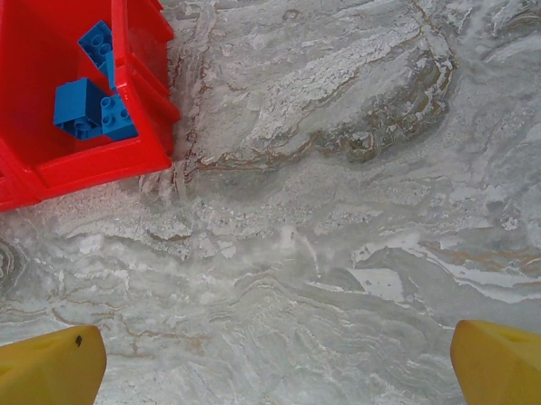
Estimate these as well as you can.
depth to the spot at column 290, row 343 ... 0.234 meters.
measured depth of the spot at column 377, row 162 ... 0.251 meters.
3D distance between the spot at column 290, row 343 and the spot at column 497, row 207 ... 0.160 meters.
